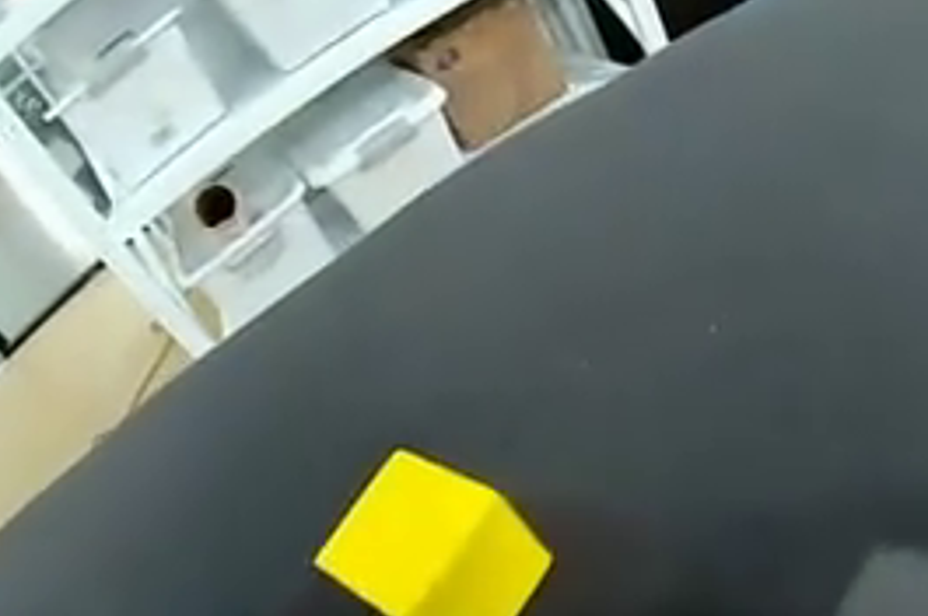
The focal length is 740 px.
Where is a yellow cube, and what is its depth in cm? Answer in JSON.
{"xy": [432, 554], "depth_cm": 13.4}
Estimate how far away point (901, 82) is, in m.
0.22
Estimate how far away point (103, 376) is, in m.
2.00
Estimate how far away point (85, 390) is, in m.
2.01
